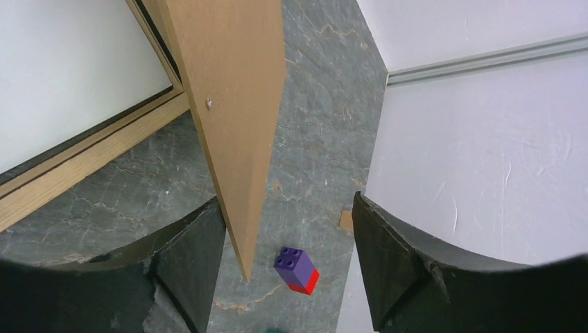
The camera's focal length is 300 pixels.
**Question:** What's the camera's distance to point <137, 47>?
**Answer:** 0.248 metres

**Question:** Point <541, 228>: less than 0.8 metres from camera? Return a boolean.
**Answer:** True

**Question:** Is it more than 0.04 metres from the camera to point <180, 261>? Return a boolean.
**Answer:** True

**Question:** Looking at this photo, what's the depth of point <39, 180>?
**Answer:** 0.181 metres

**Question:** What is the distance between the camera and point <168, 184>?
**Answer:** 0.270 metres

**Question:** Say how far point <39, 180> is from point <495, 230>.
**Answer:** 0.591 metres

**Question:** For this image, is point <62, 167> less than 0.4 metres away from the camera? Return a boolean.
**Answer:** True

